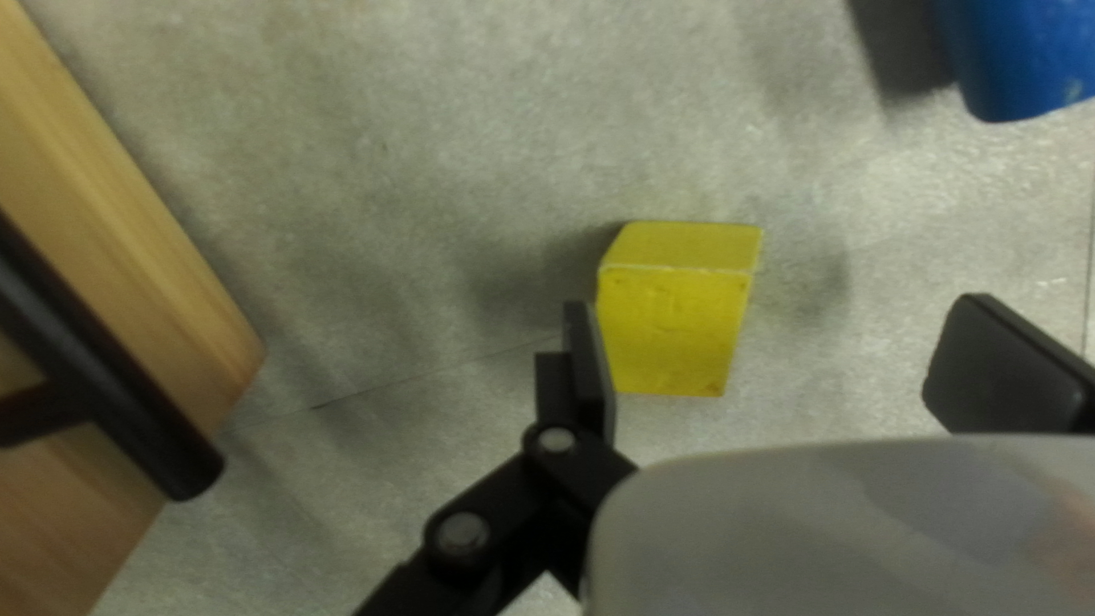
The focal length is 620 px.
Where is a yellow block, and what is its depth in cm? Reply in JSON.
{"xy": [670, 331], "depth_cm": 15.5}
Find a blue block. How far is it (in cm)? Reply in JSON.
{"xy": [1020, 57], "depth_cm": 11.7}
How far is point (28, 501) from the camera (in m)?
0.12
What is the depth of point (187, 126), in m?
0.16
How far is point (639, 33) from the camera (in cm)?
14.4
